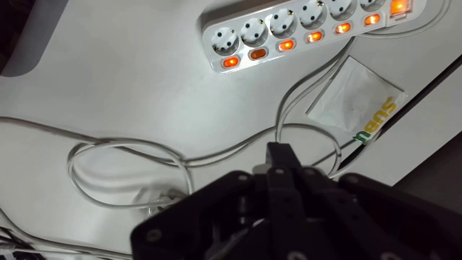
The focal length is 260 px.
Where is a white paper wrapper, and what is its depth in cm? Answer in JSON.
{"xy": [361, 100], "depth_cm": 49.1}
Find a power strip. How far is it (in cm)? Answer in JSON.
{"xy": [249, 38], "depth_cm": 38.9}
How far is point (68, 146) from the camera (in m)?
0.460
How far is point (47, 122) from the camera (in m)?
0.435
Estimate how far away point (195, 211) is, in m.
0.097
